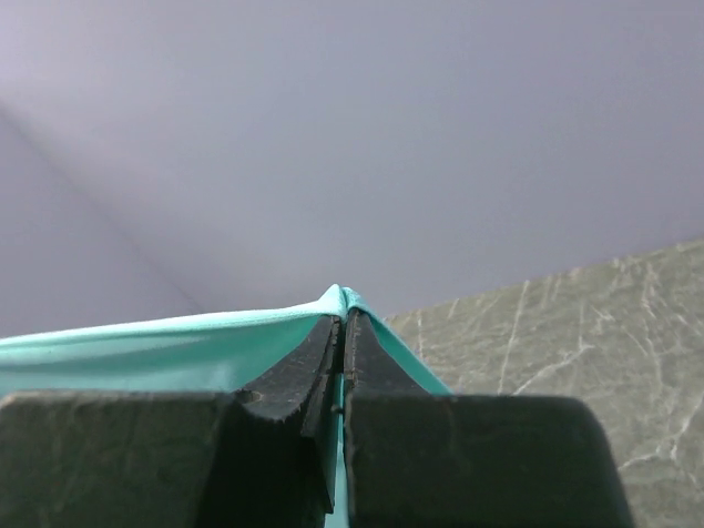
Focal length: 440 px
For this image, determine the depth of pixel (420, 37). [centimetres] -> It's 64.2 centimeters away.
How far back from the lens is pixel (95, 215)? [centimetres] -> Somewhere near 102.5 centimeters.
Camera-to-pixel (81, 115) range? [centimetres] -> I'd estimate 88.3 centimeters.
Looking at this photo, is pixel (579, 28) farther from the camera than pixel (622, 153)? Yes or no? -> No.
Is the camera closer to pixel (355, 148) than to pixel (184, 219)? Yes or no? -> Yes.
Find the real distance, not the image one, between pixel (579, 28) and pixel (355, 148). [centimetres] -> Best guess: 38.3 centimeters.
